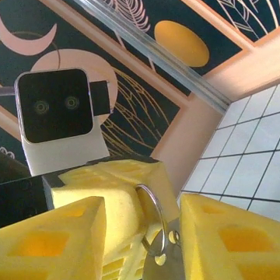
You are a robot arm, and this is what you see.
1. I want to point straight at the small silver key at 159,259. In my camera view, up or down?
down
2. In the approach direction, what's the distance between the fingertips and the small silver key at 159,259?
1.2 cm
3. State the lateral offset of the small silver key at 159,259 with respect to the gripper tips.
right: 0.7 cm
